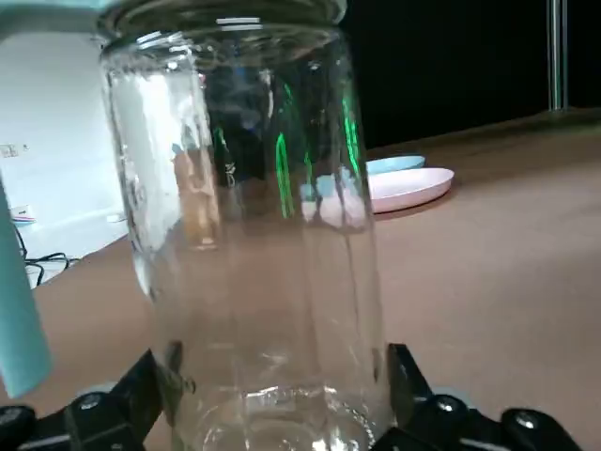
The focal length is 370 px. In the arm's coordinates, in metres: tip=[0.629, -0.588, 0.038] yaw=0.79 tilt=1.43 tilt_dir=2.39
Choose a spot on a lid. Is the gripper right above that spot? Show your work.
Lid: pixel (20, 310)
Going straight down, the gripper lands at: (302, 418)
Error right in the picture ≈ -0.072 m
Error up in the picture ≈ -0.032 m, ignoring height (the point only appears above the landing spot because of the viewpoint)
Picture right, in the arm's axes = (cos(yaw), sin(yaw)) = (cos(0.79), sin(0.79)) = (0.704, 0.710)
Picture up, in the arm's axes = (-sin(yaw), cos(yaw)) = (-0.710, 0.704)
Move = error right × picture right + error up × picture up = -0.072 × (0.704, 0.710) + (-0.032) × (-0.710, 0.704) = (-0.028, -0.074) m
Goal = tip + move = (0.629, -0.588) + (-0.028, -0.074) = (0.601, -0.662) m
Distance to move = √((-0.028)² + (-0.074)²) = 0.079 m
Lined up (within 0.02 m)? 0.079 ≥ 0.02, so no
